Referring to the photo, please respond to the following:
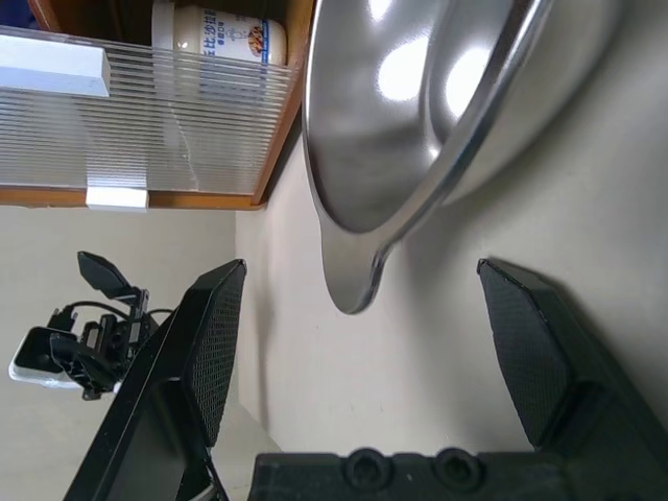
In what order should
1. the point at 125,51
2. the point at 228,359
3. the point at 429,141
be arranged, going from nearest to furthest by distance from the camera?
the point at 228,359 < the point at 429,141 < the point at 125,51

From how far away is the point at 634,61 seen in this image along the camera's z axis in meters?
0.09

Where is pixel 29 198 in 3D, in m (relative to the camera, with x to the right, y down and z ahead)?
(-0.304, -0.052, 0.414)

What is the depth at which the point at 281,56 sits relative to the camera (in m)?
0.29

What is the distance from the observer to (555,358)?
71 mm

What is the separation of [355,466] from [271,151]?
318mm

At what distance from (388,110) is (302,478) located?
0.14 meters

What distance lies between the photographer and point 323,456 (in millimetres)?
65

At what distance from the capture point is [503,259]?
110mm

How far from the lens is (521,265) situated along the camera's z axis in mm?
105

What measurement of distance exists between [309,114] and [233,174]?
229 mm

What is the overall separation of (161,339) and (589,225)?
0.09 meters

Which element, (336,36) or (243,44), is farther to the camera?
(243,44)

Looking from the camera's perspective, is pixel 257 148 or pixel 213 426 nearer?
pixel 213 426

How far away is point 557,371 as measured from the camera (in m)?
0.07

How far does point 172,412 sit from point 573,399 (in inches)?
2.63

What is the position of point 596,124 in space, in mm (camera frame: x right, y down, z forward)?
(63, -29, 96)

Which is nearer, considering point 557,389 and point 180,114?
point 557,389

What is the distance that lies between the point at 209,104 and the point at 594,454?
0.31 m

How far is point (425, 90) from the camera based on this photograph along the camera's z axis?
0.524ft

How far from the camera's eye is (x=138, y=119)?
30.6cm

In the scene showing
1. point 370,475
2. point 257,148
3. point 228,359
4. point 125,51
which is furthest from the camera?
point 257,148

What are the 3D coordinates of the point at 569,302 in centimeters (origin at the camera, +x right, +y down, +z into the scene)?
(5.6, 1.2, 9.5)
